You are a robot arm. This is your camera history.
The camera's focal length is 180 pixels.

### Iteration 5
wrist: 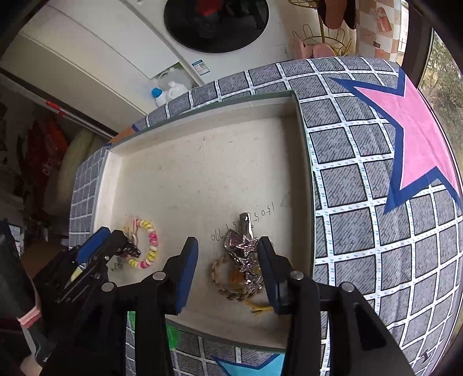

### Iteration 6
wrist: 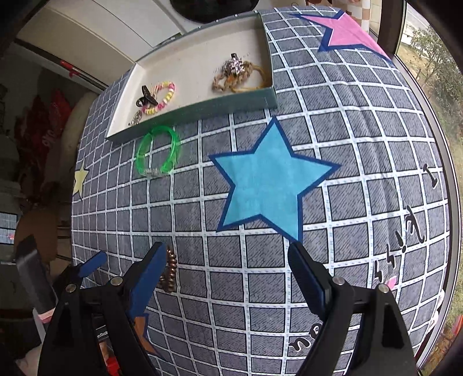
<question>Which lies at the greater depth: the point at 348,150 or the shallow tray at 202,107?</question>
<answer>shallow tray at 202,107</answer>
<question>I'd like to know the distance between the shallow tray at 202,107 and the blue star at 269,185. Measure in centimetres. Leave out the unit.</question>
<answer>11.6</answer>
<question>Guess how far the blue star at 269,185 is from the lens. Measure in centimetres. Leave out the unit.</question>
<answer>17.2</answer>
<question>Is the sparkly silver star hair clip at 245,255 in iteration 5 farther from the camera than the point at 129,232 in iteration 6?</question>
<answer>No</answer>
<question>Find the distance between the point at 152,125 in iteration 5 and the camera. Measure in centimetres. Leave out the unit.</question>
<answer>20.0</answer>
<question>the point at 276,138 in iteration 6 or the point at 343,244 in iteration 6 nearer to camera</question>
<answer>point at 343,244 in iteration 6</answer>
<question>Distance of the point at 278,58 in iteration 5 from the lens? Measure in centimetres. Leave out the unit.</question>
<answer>78.0</answer>
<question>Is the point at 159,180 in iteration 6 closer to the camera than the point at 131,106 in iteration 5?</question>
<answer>Yes</answer>
